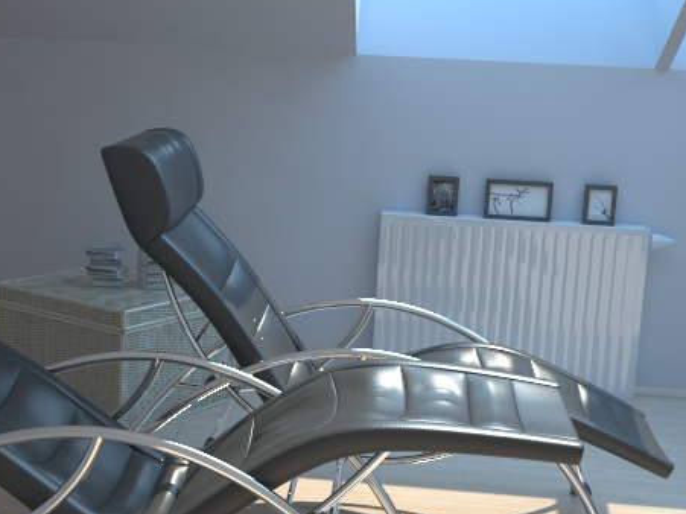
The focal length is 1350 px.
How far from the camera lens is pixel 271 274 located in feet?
20.9

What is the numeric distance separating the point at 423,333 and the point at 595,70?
55.6 inches

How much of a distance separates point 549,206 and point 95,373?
7.31ft

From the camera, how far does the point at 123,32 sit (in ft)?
20.1

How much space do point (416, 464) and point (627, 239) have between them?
163 cm

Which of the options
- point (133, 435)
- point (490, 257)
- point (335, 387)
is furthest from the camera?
point (490, 257)

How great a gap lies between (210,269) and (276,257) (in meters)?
1.88

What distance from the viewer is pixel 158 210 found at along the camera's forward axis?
4131 mm

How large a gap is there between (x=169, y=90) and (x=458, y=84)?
52.4 inches

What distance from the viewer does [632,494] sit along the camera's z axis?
4997 mm

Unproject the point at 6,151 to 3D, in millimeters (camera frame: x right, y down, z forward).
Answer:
(-1601, -504, 6341)

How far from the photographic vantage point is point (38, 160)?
6341 millimetres

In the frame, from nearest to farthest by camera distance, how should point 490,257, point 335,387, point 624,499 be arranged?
point 335,387 < point 624,499 < point 490,257

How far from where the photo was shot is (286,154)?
6.28 meters

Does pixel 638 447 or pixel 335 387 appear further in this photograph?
pixel 638 447

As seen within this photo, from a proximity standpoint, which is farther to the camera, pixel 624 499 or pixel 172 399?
pixel 172 399

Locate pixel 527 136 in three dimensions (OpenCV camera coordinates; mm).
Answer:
(832, -548, 6206)

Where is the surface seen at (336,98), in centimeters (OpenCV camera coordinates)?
(-3, -73, 622)

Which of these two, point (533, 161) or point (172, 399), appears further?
point (533, 161)

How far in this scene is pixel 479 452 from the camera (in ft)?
10.6

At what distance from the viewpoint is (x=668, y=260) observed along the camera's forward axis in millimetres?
6273

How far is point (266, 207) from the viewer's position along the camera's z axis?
632 cm

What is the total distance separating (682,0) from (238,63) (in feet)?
6.43
